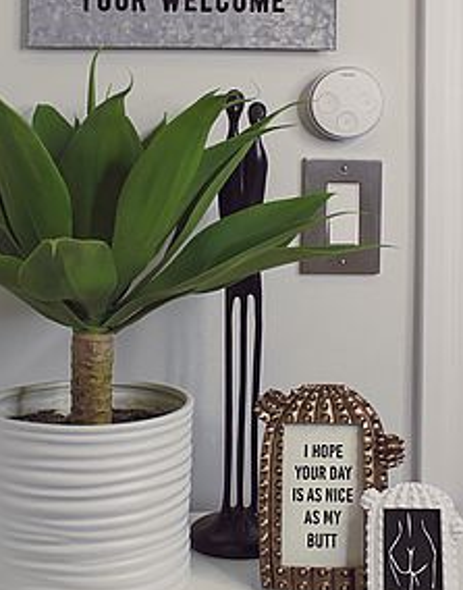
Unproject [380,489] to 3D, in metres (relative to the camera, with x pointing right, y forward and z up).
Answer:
(0.14, 1.11, -0.18)

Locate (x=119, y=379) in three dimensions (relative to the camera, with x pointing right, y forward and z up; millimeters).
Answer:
(-126, 1361, -95)

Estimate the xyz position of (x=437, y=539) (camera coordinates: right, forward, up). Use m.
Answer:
(0.18, 1.07, -0.22)

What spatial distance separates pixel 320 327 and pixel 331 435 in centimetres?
25

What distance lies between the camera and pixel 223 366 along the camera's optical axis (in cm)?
135

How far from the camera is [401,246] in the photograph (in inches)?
53.3

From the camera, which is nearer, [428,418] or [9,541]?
[9,541]

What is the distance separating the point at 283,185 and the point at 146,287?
32 cm

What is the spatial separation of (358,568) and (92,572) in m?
0.25

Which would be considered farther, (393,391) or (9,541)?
(393,391)

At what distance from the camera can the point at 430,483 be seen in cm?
135

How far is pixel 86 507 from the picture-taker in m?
1.03

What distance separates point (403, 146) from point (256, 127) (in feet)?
1.03

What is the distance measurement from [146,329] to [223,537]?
0.27 meters

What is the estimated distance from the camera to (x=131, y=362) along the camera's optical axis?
1.36m

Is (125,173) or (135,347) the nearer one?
(125,173)

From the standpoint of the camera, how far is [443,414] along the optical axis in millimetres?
1350

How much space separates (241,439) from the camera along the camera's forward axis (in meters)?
1.23

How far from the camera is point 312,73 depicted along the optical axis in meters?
1.34

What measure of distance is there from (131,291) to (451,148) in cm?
43

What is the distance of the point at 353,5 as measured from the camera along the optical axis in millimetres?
1339
